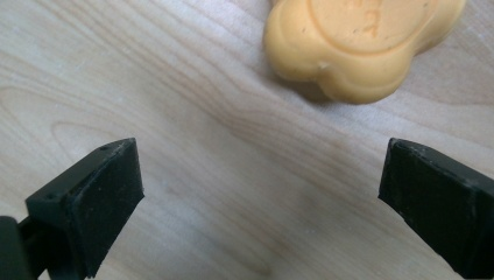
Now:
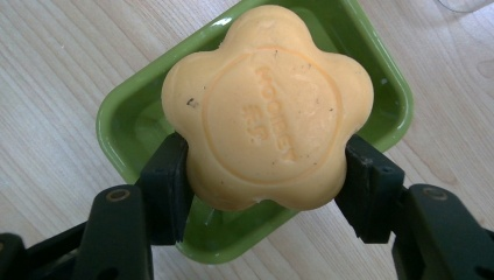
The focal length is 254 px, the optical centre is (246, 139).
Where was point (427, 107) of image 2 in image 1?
out of view
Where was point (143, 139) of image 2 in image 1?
out of view
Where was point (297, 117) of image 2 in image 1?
moved
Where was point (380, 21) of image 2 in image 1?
out of view
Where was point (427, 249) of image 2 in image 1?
on the gripper
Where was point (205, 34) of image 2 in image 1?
out of view
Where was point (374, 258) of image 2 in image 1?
out of view
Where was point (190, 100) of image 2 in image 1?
moved
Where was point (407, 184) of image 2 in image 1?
out of view
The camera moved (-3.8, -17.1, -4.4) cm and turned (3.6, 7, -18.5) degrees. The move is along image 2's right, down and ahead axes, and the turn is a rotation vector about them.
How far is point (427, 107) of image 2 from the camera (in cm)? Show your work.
Match in image 1: out of view, so can't triangulate
Estimated depth: about 15.1 cm
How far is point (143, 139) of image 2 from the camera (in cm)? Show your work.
Match in image 1: out of view, so can't triangulate
Estimated depth: about 12.3 cm
